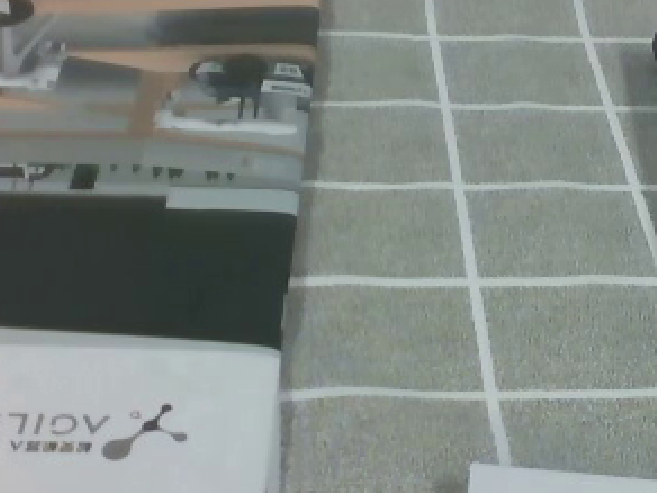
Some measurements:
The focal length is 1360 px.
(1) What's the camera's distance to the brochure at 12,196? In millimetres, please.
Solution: 352
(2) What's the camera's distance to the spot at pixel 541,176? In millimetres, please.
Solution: 367
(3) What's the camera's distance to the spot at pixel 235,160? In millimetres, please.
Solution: 365
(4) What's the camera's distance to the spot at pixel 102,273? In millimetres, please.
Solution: 327
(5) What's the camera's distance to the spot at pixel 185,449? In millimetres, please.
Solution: 284
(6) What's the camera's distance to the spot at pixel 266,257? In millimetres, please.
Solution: 333
